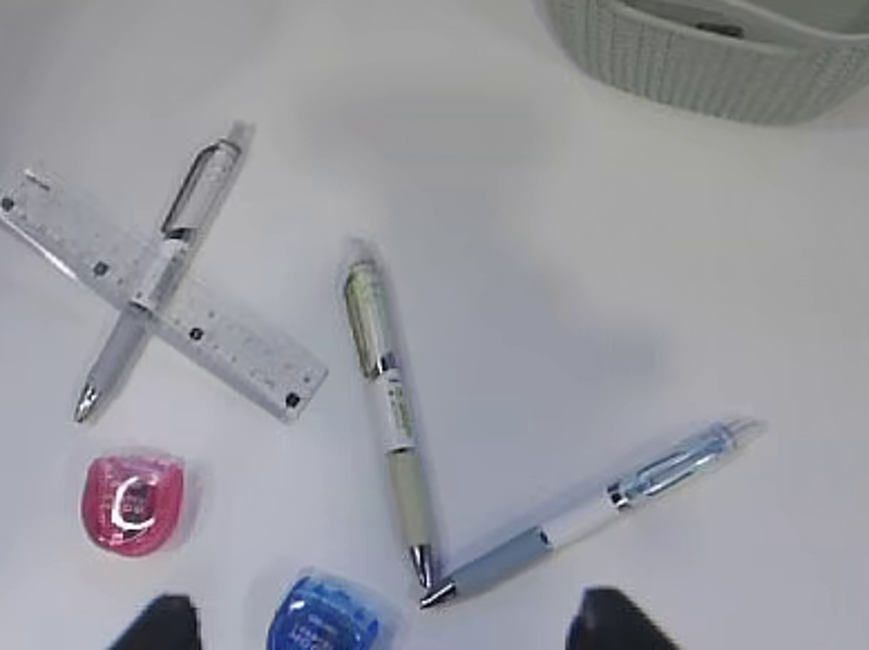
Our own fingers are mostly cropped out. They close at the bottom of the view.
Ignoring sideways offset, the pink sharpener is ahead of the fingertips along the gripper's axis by 0.28 m.
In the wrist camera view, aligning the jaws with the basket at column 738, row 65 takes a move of 0.14 m right and 0.01 m up.
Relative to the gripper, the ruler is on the left.
